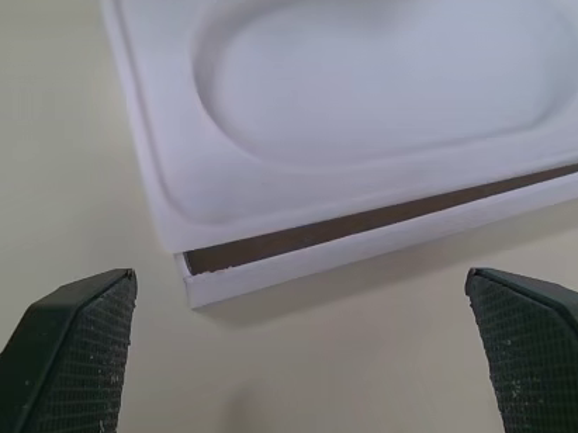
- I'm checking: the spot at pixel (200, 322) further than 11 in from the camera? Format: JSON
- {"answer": false}
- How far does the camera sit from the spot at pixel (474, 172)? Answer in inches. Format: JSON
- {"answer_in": 6.7}
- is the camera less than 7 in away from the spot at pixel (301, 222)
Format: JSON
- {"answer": true}
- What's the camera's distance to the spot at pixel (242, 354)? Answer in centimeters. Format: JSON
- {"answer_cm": 14.7}
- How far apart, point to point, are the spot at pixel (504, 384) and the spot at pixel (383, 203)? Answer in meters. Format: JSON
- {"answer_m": 0.074}
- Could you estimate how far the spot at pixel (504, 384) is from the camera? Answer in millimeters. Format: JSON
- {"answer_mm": 90}
